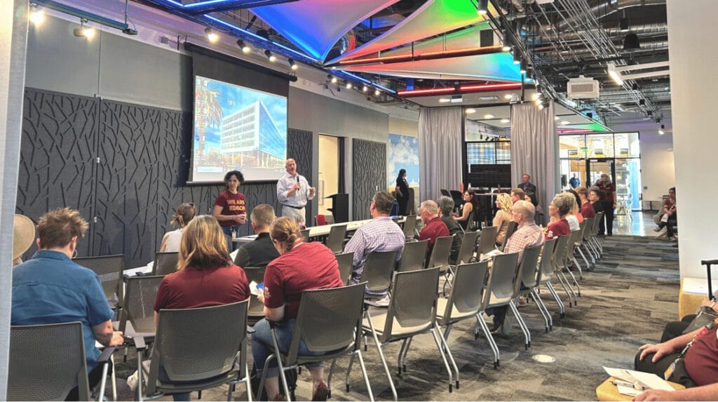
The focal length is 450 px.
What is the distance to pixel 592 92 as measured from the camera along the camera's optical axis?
853 centimetres

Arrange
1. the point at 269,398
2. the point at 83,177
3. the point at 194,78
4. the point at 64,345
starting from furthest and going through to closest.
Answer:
the point at 194,78 → the point at 83,177 → the point at 269,398 → the point at 64,345

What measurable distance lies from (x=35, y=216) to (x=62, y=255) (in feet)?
14.9

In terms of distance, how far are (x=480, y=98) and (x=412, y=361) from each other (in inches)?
399

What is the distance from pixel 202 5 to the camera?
20.6 ft

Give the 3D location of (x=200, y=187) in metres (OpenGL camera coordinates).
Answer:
(-2.83, 0.24, -7.99)

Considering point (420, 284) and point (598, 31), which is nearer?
point (420, 284)

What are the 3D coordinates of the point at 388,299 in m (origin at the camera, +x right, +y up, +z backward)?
(0.22, -0.72, -3.26)

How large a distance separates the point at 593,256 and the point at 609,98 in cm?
745

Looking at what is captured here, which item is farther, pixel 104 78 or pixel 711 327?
pixel 104 78

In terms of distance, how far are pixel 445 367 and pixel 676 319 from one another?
9.73ft

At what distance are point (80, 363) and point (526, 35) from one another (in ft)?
27.0

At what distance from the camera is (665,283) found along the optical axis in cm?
644

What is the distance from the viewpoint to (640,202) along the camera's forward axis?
19.7m

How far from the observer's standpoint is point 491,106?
13320mm

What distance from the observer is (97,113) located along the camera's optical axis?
645 cm

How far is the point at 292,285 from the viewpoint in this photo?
2506 mm

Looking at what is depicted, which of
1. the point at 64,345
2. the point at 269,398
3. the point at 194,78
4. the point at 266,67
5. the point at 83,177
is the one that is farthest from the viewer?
the point at 266,67

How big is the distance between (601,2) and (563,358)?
20.2ft

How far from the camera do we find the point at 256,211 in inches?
133

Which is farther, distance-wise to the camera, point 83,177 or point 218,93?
point 218,93

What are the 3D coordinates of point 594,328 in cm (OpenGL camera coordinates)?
(232, -126, -439)

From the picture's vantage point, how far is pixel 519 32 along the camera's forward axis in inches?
320
